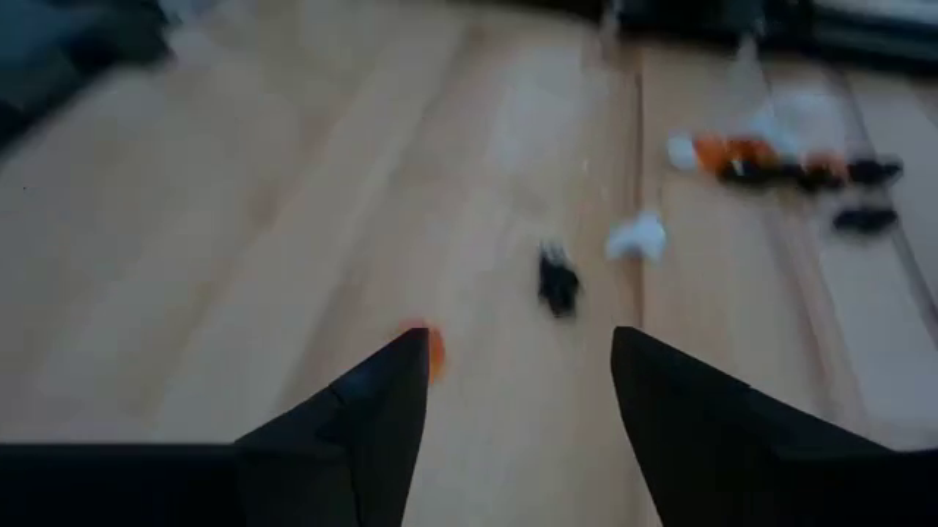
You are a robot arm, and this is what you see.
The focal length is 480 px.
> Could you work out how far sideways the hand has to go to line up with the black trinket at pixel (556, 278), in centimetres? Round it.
3 centimetres to the right
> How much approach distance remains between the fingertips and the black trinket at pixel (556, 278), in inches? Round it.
4 inches
